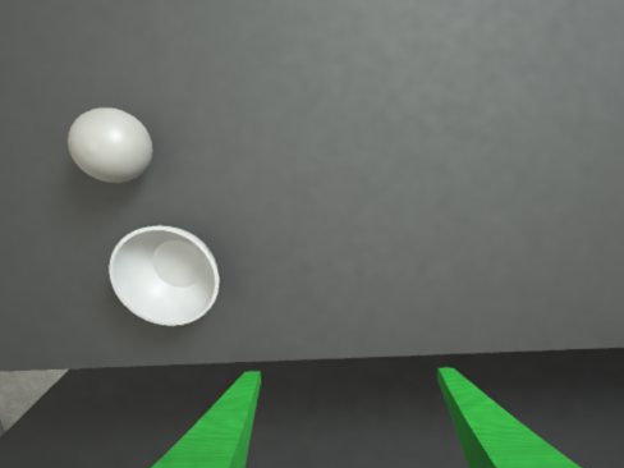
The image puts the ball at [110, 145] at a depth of 26.1 centimetres.
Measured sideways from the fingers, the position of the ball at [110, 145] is 16.4 centimetres left.
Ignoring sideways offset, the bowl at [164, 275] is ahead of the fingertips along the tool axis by 17.6 centimetres.
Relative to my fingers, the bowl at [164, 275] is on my left.
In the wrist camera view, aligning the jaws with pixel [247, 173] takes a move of 7.9 centimetres left and 6.4 centimetres up.
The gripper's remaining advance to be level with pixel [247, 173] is 18.2 centimetres.
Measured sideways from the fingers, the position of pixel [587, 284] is 24.6 centimetres right.
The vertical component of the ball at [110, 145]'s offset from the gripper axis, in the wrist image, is 9.3 centimetres up.
